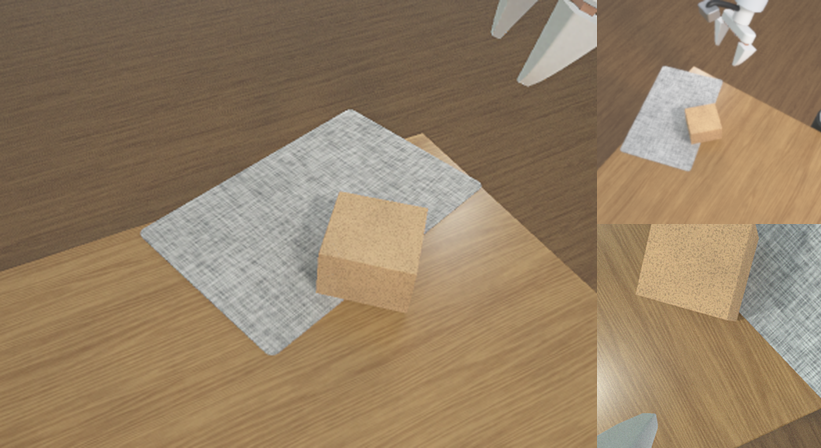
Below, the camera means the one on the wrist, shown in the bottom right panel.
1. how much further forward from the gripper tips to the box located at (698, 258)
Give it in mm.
approx. 167 millimeters
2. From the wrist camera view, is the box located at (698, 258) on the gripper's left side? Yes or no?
yes
